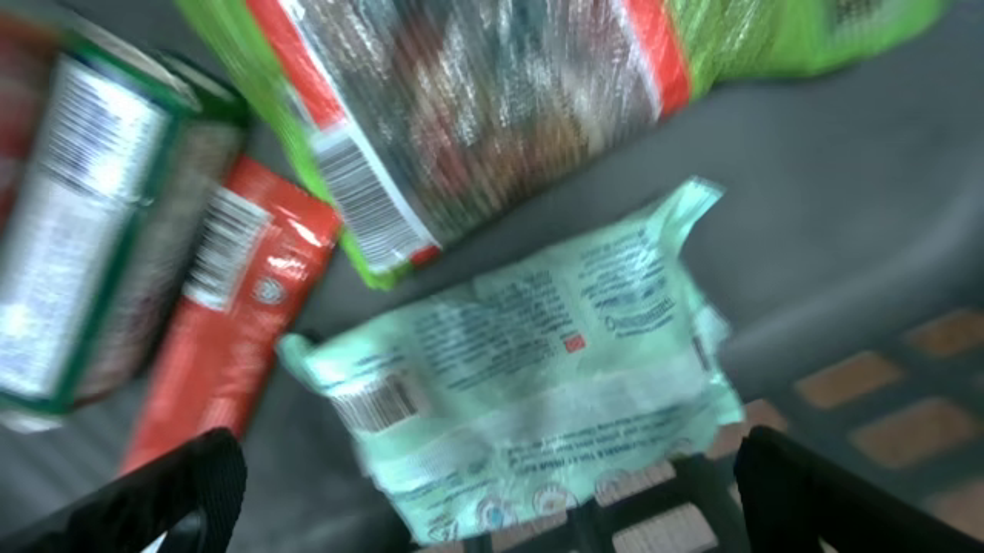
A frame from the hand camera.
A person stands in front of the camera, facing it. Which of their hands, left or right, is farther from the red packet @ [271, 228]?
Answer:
Left.
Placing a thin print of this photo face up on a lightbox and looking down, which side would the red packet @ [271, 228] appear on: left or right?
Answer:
Left.
